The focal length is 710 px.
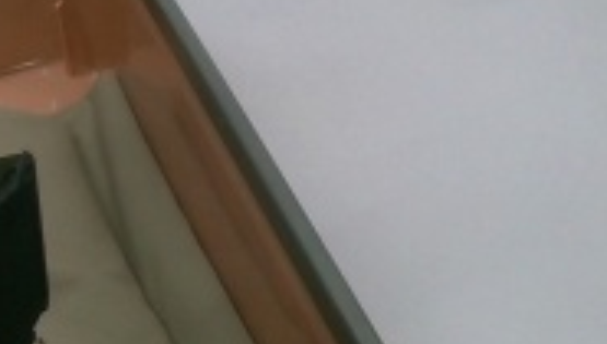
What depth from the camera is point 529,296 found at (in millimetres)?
243

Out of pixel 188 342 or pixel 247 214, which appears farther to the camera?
pixel 188 342

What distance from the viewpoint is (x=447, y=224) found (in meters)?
0.258

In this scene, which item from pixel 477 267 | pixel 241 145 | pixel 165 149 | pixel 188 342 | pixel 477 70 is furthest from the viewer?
pixel 477 70

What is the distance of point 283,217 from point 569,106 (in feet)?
0.617

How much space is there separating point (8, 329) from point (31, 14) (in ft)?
0.681

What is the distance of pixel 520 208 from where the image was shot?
265mm

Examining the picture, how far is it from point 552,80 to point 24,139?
0.695ft

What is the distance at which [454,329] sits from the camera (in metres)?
0.234

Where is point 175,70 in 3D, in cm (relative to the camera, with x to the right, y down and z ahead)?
(-3.4, -2.7, 18.8)

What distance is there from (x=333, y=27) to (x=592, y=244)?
0.451ft

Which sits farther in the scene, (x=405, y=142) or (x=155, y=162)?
(x=405, y=142)

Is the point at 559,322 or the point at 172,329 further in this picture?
the point at 559,322

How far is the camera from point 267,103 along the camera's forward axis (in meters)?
0.285

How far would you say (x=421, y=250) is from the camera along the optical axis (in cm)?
25.1

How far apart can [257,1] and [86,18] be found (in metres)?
0.088

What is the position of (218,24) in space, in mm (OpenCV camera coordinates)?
(-38, -65, 310)

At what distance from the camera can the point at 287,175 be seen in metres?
0.265

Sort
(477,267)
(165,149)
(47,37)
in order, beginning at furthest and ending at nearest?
(47,37)
(477,267)
(165,149)

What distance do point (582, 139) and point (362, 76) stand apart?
0.296ft

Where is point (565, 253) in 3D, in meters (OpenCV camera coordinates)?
(0.091, 0.028, 0.255)

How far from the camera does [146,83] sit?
0.236 meters

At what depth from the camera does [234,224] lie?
187 millimetres
